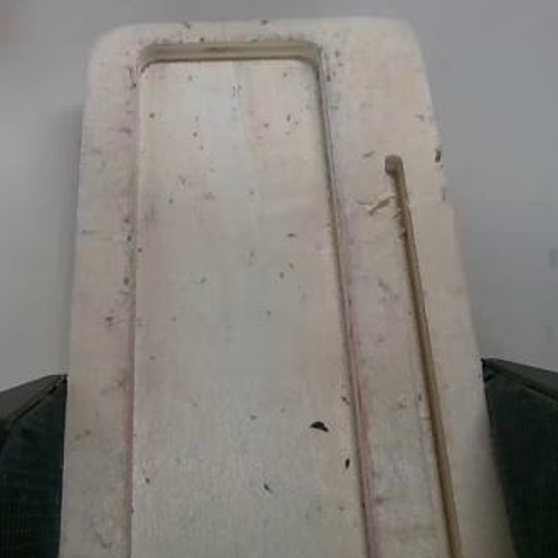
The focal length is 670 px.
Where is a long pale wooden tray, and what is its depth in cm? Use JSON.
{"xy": [278, 436], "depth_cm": 9.8}
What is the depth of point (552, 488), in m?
0.080
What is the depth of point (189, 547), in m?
0.091
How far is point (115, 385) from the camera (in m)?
0.101
